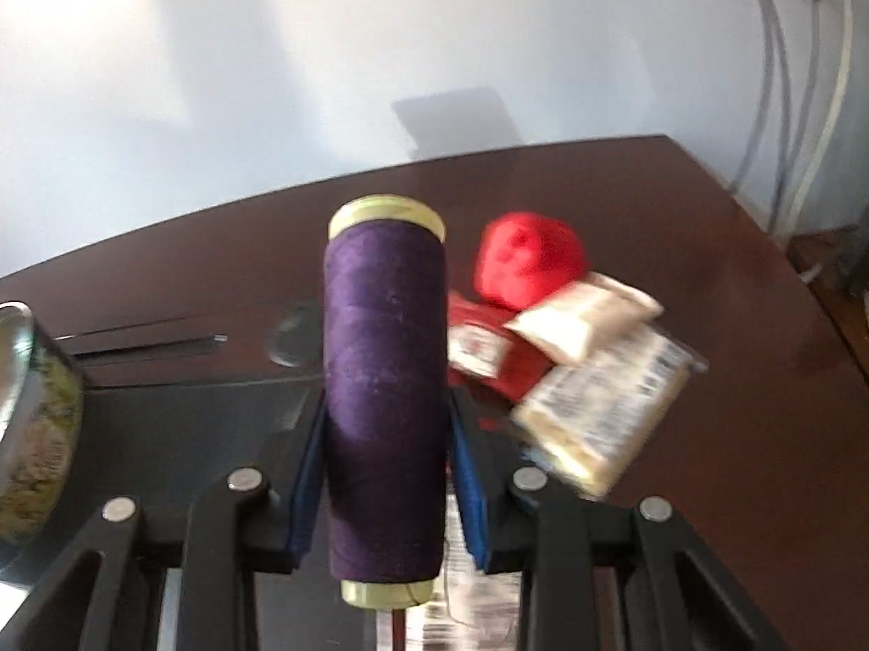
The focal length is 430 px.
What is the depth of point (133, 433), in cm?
24.9
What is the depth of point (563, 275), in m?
0.232
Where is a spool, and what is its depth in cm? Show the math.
Pixel: (383, 263)
Endpoints: (327, 403), (447, 401)
Apparent size = sqrt((447 - 327)^2 + (403 - 401)^2) = 120 px
Physical size: about 3.0 cm
Distance = focal length * physical size / apparent size = 430 * 3.0 / 120 = 10.8 cm
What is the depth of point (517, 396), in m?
0.212
